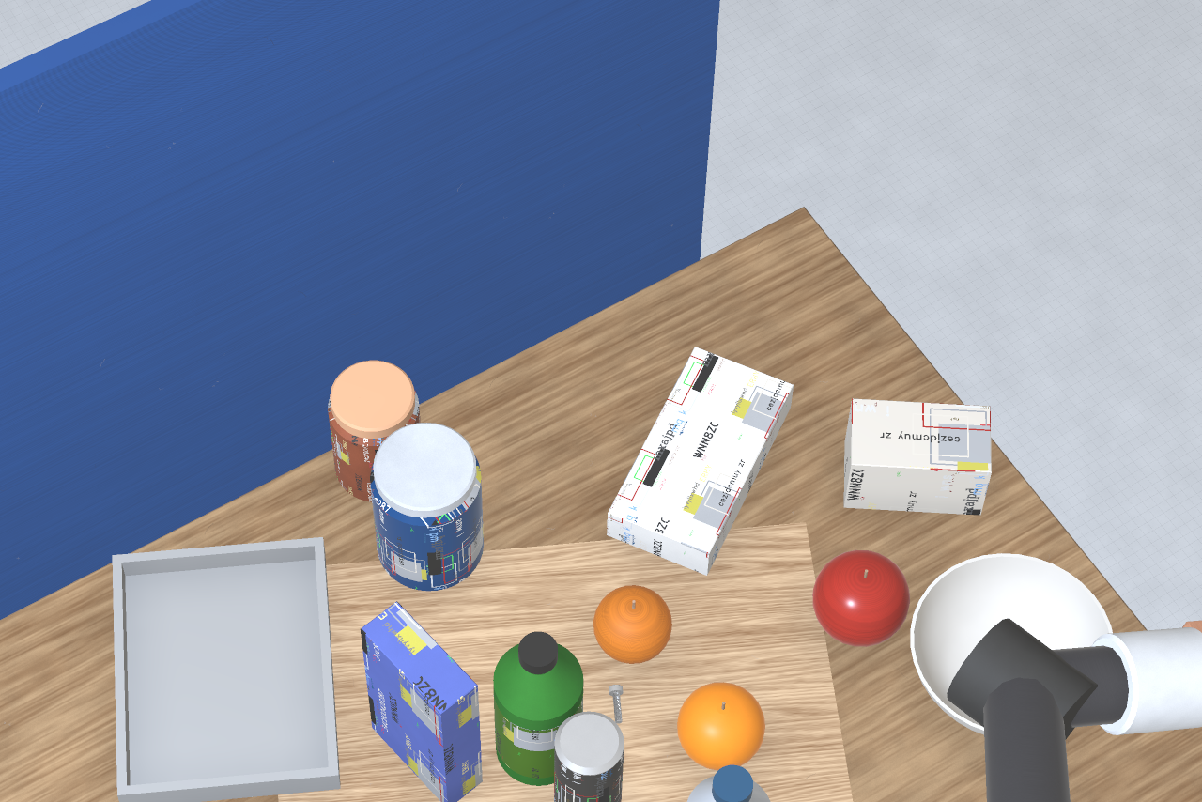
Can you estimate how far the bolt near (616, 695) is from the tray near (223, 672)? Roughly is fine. I get 0.3 m.
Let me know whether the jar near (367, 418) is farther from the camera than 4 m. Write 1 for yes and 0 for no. 0
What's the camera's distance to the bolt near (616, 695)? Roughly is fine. Approximately 2.4 m.
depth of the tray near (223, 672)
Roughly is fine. It's roughly 2.4 m from the lens.
